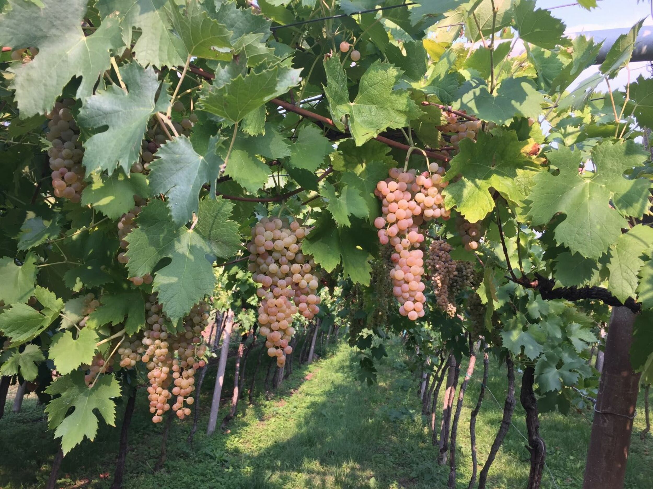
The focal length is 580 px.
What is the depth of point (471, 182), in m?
0.850
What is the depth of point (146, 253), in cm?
79.7
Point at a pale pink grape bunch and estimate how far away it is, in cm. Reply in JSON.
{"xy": [281, 281], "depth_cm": 87.3}
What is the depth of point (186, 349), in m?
1.080
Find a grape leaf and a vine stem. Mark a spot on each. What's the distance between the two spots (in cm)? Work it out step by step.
Grape leaf: pixel (181, 252), depth ≈ 79.4 cm
Vine stem: pixel (178, 87), depth ≈ 73.9 cm
Gap in the image plane ≈ 21.0 cm
Depth gap = 79.4 - 73.9 = 5.5 cm
Distance = √(gap in the image plane² + depth gap²) = √(21.0² + 5.5²) = 21.7 cm
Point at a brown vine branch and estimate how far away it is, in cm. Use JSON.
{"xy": [325, 119], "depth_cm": 86.2}
